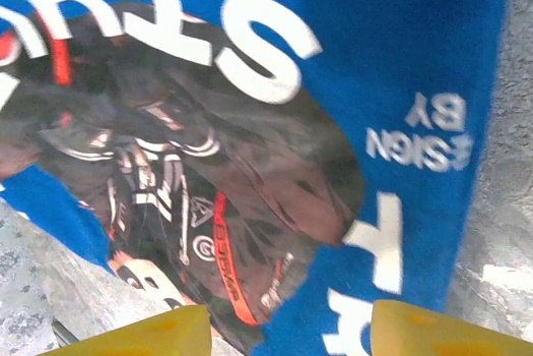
Q1. On which side should I place a label so it stays clear of the blue cloth @ column 401, row 5, left or right?
Options: right | left
A1. left

Q2. Hooking the blue cloth @ column 401, row 5 and towing it rightward across the picture would take it which way, toward the centre or away from the centre?
Options: toward the centre | away from the centre
A2. away from the centre

